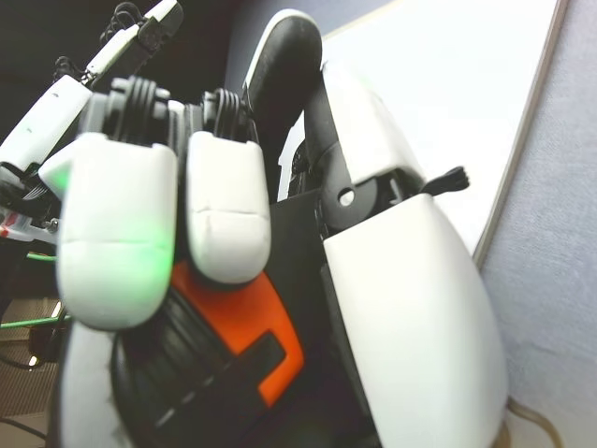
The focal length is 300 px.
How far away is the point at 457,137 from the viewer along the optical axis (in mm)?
152

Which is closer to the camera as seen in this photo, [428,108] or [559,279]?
[559,279]

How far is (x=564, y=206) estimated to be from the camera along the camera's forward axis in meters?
0.108

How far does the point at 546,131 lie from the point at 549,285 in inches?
2.43

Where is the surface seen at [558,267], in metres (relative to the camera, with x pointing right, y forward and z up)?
(0.100, 0.109, -0.017)

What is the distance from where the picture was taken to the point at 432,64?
170 millimetres

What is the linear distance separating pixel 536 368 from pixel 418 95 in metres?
0.152

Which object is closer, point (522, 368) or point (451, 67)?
point (522, 368)

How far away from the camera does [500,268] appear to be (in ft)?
0.419

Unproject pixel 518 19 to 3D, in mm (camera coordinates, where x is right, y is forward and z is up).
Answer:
(99, 129, 93)

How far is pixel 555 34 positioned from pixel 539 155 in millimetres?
50

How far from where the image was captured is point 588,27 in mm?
105

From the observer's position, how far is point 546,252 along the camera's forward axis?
4.42 inches

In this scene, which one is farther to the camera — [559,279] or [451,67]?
[451,67]

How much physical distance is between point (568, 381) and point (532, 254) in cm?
4.8

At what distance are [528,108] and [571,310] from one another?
84mm

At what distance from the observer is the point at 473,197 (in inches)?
5.54

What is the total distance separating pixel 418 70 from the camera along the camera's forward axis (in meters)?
0.179

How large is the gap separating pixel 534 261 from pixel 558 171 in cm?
3.6

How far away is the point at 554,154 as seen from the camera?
112mm

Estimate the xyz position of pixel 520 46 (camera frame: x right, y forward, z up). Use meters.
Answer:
(0.099, 0.127, 0.079)
